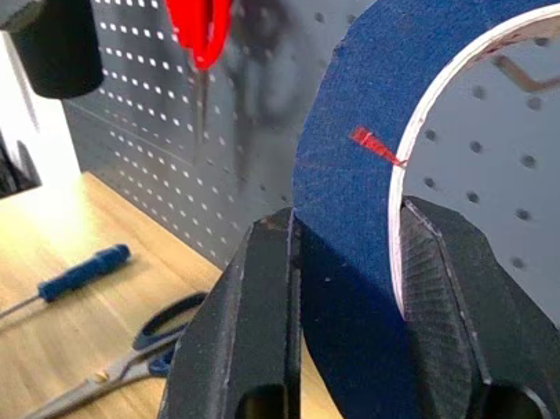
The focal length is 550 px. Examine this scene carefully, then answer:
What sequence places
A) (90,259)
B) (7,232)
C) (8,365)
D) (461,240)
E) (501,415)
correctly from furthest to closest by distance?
(7,232) > (90,259) > (8,365) > (461,240) > (501,415)

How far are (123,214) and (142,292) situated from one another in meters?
0.161

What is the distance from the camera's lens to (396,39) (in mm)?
100

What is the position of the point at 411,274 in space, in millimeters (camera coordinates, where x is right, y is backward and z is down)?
(22, -91, 11)

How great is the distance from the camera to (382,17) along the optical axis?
0.333ft

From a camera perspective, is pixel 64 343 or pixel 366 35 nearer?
pixel 366 35

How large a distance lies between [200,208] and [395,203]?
0.426 meters

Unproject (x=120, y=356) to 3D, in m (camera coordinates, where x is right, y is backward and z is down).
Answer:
(-0.124, -0.430, 0.114)

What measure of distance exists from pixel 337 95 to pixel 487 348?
2.16 inches

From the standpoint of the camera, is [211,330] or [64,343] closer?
[211,330]

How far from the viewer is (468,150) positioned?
0.251 meters

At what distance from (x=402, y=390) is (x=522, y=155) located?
0.562ft

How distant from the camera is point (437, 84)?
3.91 inches

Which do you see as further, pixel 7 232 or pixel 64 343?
pixel 7 232

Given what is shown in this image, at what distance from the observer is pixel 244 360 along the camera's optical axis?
0.064 m

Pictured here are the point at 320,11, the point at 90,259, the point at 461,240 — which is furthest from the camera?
the point at 90,259

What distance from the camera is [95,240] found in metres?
0.584

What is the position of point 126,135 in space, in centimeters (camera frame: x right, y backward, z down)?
(-16.8, -59.8, -8.1)

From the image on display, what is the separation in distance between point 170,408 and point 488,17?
0.086 m

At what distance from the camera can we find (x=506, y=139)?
0.763ft

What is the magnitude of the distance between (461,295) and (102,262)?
19.47 inches

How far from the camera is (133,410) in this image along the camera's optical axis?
15.03 inches

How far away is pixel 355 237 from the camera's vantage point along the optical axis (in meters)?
0.096
